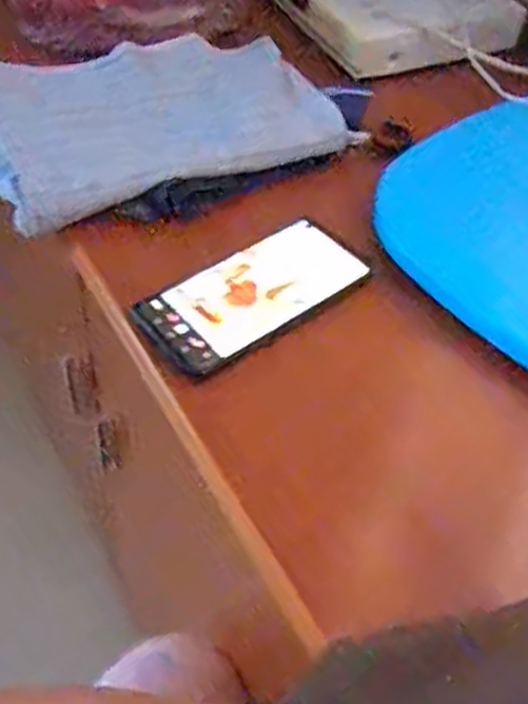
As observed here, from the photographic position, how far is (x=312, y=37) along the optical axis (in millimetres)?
845

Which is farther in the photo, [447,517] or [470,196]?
[470,196]

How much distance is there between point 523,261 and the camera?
0.58 m

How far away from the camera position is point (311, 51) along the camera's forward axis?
85.6 centimetres

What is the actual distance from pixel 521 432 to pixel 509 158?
21.7 centimetres

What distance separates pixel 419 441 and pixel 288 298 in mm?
125

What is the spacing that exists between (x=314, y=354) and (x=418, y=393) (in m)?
0.07

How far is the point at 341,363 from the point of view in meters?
0.54

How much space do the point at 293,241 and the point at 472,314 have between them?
0.433 feet

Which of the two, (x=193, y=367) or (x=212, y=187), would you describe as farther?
(x=212, y=187)

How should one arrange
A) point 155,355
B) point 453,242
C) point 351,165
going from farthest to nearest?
point 351,165 → point 453,242 → point 155,355

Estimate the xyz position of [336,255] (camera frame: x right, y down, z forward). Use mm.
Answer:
(51, -69, 580)

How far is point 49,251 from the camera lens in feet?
1.95

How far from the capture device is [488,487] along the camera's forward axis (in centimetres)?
53.9

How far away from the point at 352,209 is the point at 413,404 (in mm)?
175

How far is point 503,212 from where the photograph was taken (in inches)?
23.72

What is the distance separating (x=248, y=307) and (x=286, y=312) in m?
0.03

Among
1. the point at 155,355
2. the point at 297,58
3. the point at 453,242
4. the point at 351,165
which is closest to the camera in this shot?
the point at 155,355

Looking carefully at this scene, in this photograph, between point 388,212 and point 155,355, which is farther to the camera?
point 388,212

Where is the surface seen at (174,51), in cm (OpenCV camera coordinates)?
(-8.0, -27.2, 71.6)

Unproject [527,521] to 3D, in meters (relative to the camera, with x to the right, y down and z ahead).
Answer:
(0.161, 0.102, 0.530)

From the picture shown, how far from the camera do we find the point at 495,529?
1.748 feet

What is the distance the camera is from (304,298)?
0.55 meters
